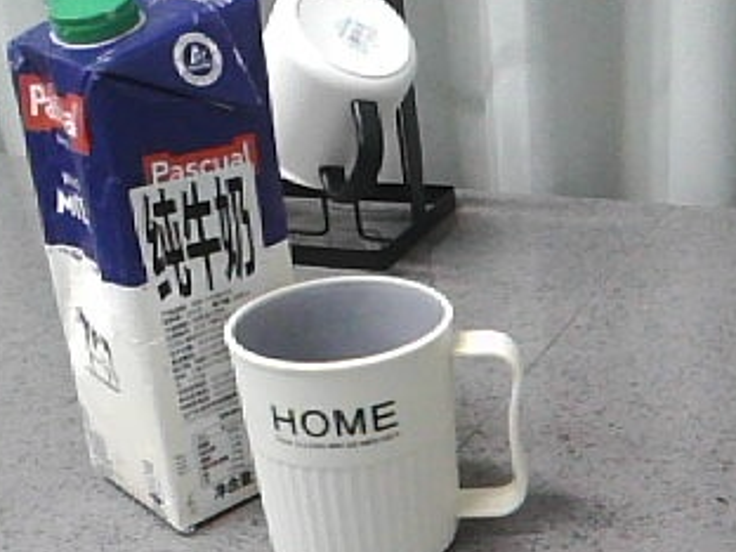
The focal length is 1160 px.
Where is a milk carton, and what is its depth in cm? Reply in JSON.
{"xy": [140, 79], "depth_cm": 39.2}
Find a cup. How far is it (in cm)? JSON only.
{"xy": [347, 475], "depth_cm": 41.3}
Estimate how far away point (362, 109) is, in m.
0.645
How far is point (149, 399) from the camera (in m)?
0.441
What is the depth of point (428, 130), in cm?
86.6
